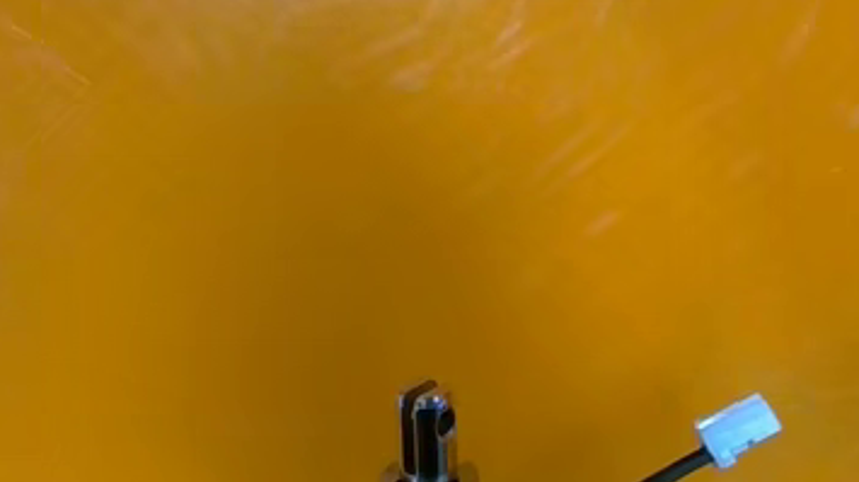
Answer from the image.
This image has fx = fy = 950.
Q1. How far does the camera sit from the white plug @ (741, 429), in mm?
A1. About 131 mm.

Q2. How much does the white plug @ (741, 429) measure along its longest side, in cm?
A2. About 1.0 cm.

